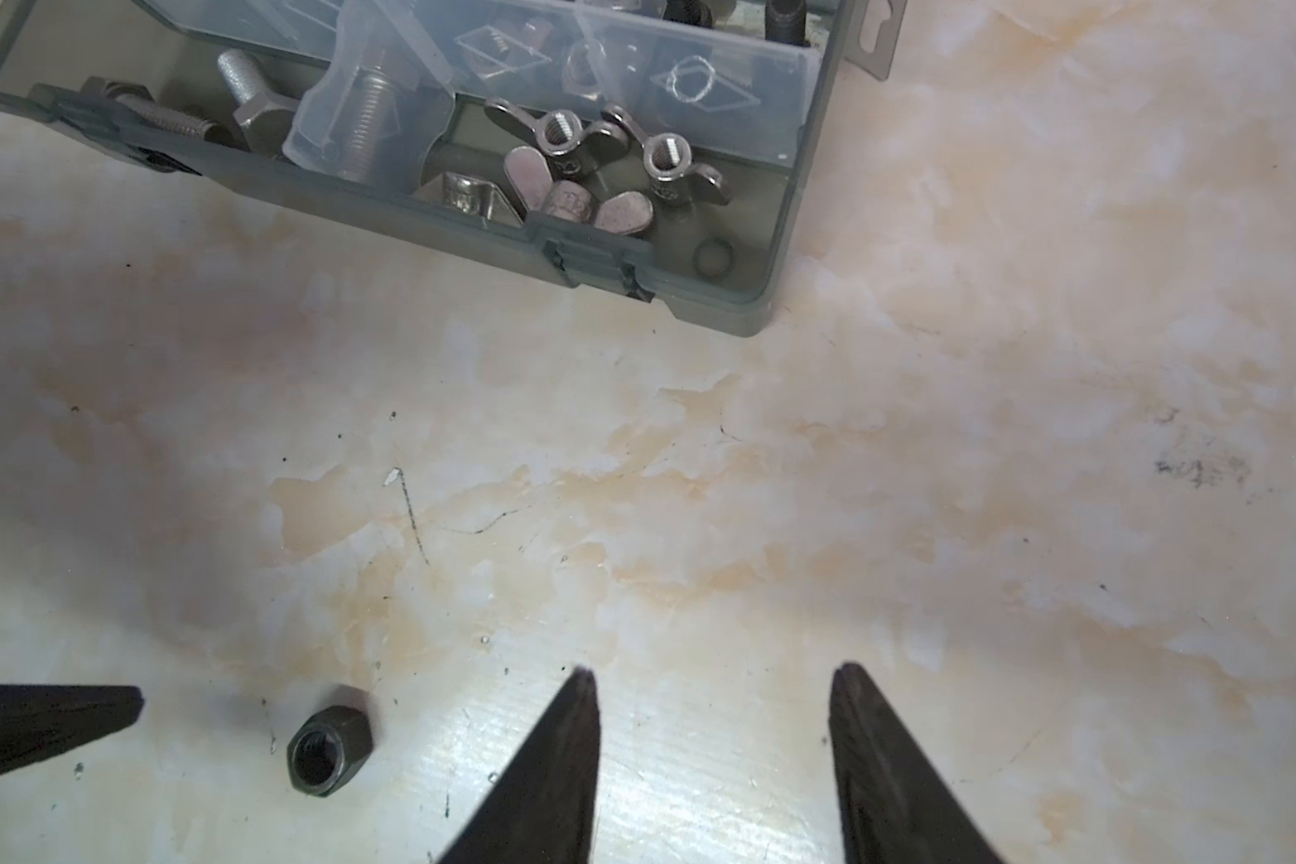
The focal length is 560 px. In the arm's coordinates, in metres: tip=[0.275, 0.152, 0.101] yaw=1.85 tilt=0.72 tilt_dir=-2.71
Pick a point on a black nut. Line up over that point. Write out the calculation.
Black nut: at (330, 747)
Spot straight below the gripper: (747, 617)
Gap right in the image ≈ -0.136 m
Gap up in the image ≈ -0.038 m
Image right, in the arm's axes = (cos(yaw), sin(yaw)) = (cos(1.85), sin(1.85)) = (-0.276, 0.961)
Image up, in the arm's axes = (-sin(yaw), cos(yaw)) = (-0.961, -0.276)
Move = gap right · image right + gap up · image up = -0.136 · (-0.276, 0.961) + (-0.038) · (-0.961, -0.276) = (0.074, -0.120) m
Goal = tip + move = (0.275, 0.152) + (0.074, -0.120) = (0.349, 0.032) m
Length of the move = √(0.074² + (-0.120)²) = 0.141 m
Lined up to begin with (within 0.02 m)? 0.141 ≥ 0.02, so no
